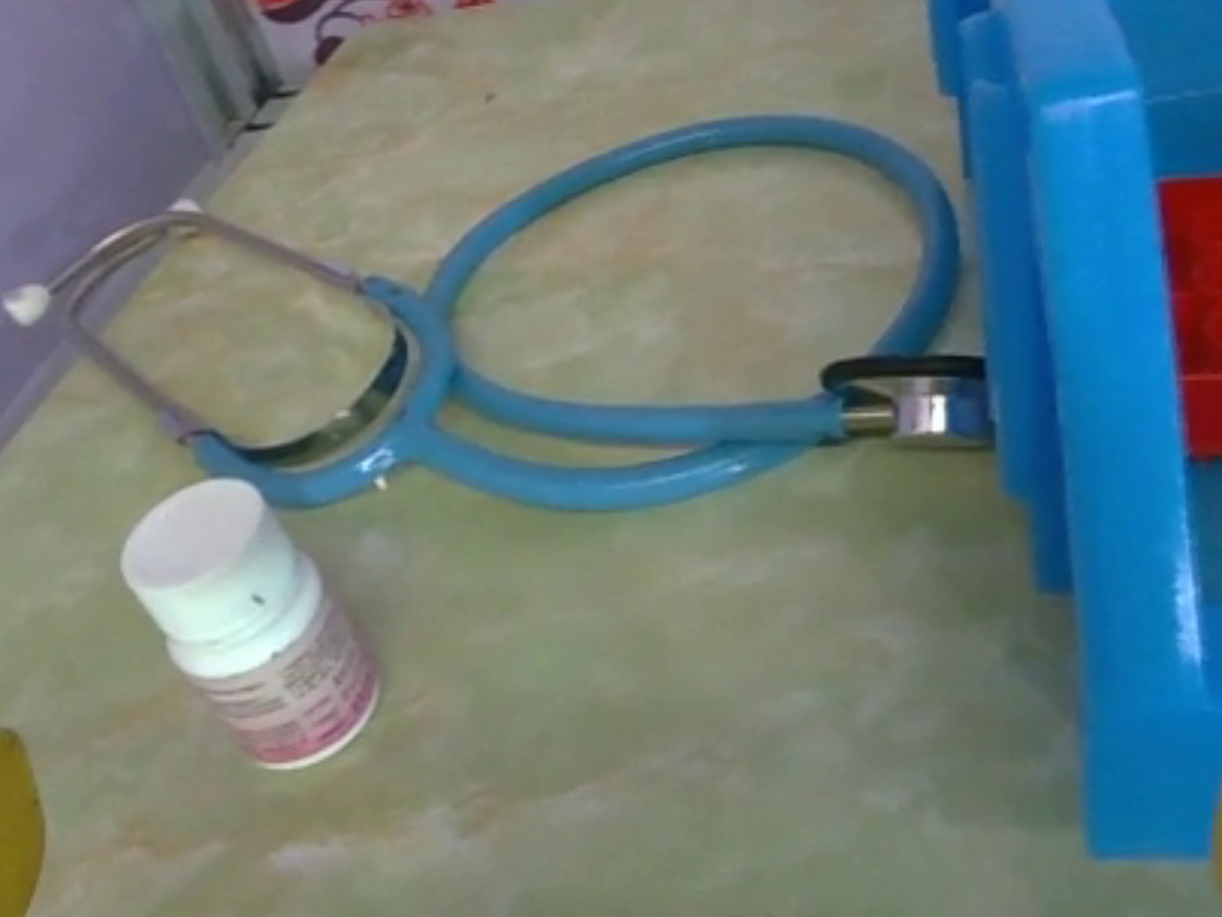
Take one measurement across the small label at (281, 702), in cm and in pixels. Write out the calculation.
Real span ≈ 2.6 cm
Opposite edges: (235, 732), (363, 652)
Apparent span = √((363 − 235)² + (732 − 652)²) = 151 px
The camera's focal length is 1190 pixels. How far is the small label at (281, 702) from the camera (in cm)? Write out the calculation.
Depth = focal length × real span / apparent span = 1190 × 2.6 / 151 = 20.5 cm
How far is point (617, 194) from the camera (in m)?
0.356
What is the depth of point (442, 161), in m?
0.401
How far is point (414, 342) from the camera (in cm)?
30.1
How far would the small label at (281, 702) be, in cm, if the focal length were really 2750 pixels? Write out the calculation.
Depth = focal length × real span / apparent span = 2750 × 2.6 / 151 = 47.4 cm
